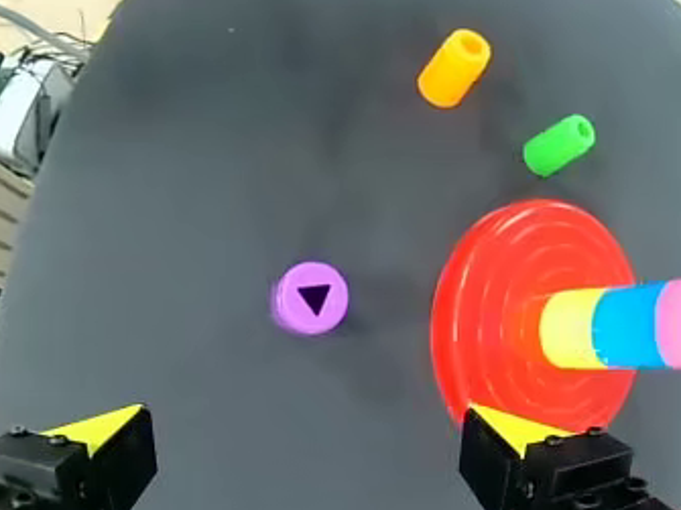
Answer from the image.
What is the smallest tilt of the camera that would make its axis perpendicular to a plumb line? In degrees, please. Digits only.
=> 75
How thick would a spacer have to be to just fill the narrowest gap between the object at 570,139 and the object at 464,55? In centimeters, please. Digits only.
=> 5.8
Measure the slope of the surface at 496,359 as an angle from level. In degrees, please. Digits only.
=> 2
